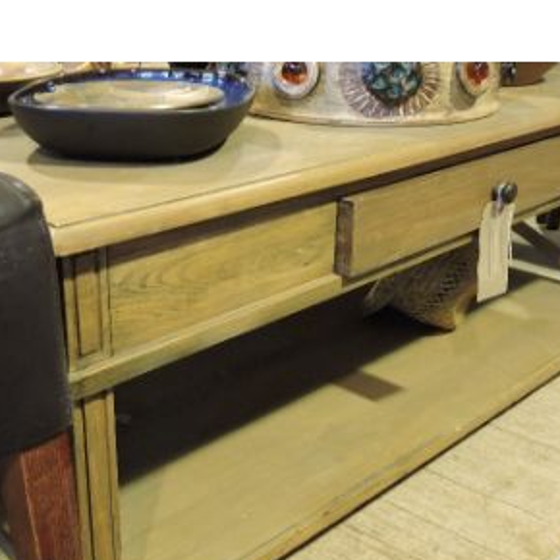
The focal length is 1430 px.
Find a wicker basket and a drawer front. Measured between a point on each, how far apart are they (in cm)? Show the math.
Wicker basket: at (431, 288), depth: about 252.1 cm
Drawer front: at (454, 201), depth: about 197.2 cm
Gap across the image: about 10.1 cm
Depth gap = 252.1 - 197.2 = 54.9 cm
Distance = sqrt(gap across the image^2 + depth gap^2) = sqrt(10.1^2 + 54.9^2) = 55.8 cm
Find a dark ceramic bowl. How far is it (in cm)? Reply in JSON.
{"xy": [132, 120], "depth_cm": 166.9}
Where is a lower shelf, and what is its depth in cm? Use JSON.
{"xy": [311, 431], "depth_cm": 219.7}
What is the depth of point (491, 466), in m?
2.240
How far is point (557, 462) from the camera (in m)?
2.247
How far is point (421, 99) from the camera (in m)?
1.986
